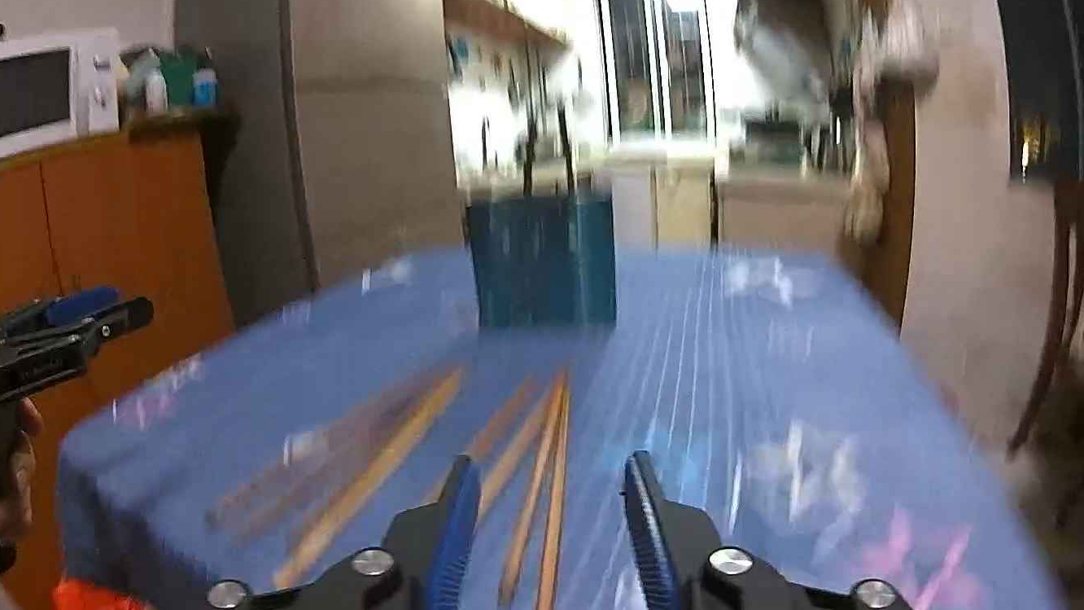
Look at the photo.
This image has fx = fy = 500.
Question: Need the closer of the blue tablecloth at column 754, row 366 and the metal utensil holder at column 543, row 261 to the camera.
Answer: blue tablecloth

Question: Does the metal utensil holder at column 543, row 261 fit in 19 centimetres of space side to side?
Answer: yes

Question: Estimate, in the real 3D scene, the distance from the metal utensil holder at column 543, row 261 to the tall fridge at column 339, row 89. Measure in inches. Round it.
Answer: 31

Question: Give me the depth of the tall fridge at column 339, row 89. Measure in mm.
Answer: 935

